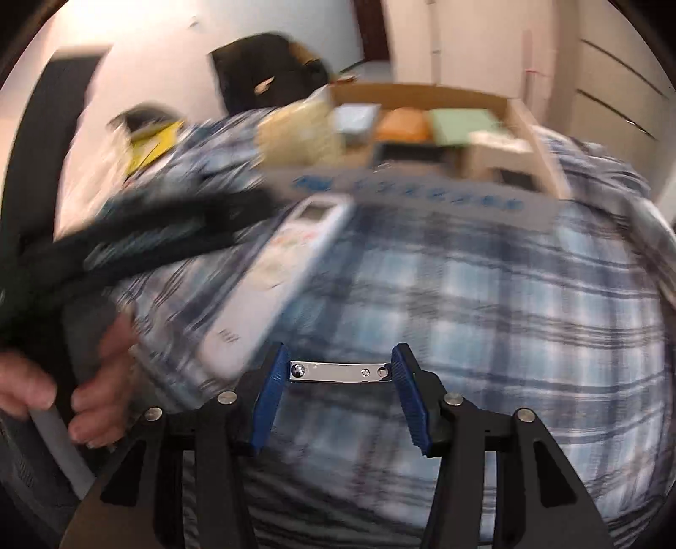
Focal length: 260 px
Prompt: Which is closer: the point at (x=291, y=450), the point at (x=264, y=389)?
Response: The point at (x=264, y=389).

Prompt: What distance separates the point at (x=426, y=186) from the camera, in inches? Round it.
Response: 6 in.

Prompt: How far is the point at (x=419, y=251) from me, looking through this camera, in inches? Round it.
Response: 7 in.

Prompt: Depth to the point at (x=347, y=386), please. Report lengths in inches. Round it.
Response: 5 in.

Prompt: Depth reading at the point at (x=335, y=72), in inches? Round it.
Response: 102 in.

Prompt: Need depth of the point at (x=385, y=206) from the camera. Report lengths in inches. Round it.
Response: 7 in.

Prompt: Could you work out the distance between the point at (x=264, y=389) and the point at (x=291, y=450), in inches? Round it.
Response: 2 in.

